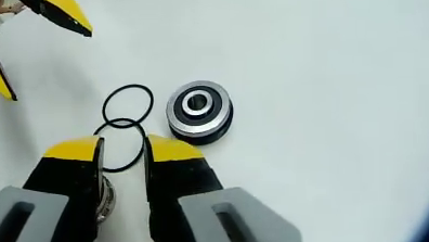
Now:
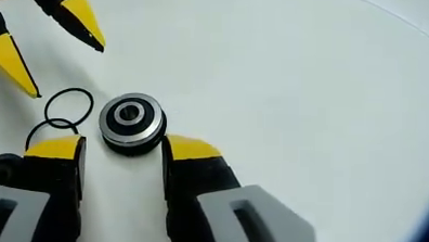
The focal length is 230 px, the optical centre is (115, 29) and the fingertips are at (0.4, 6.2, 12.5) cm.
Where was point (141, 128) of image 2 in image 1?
[210, 117]
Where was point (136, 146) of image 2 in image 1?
[207, 136]
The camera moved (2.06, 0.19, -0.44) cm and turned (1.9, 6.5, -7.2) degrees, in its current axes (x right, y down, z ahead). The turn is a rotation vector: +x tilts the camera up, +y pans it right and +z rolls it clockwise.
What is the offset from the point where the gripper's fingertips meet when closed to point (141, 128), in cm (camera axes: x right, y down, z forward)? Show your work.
In image 1: (210, 117)
Lens distortion: too large to triangulate
Depth by eye ≈ 13.1 cm
Right of the camera ≈ 1.5 cm
Down from the camera ≈ 6.0 cm
From the fingertips = (right, down, depth) − fingertips = (1.5, 6.0, 13.1) − (0.4, 6.2, 12.5) = (1.1, -0.2, 0.6) cm
Would the fingertips close on that exact spot? maybe
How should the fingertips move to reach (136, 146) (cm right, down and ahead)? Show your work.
In image 1: (207, 136)
Lens distortion: too large to triangulate
Depth by eye ≈ 12.6 cm
Right of the camera ≈ 1.2 cm
Down from the camera ≈ 7.0 cm
From the fingertips = (right, down, depth) − fingertips = (1.2, 7.0, 12.6) − (0.4, 6.2, 12.5) = (0.8, 0.8, 0.1) cm
Would the fingertips close on that exact spot? yes
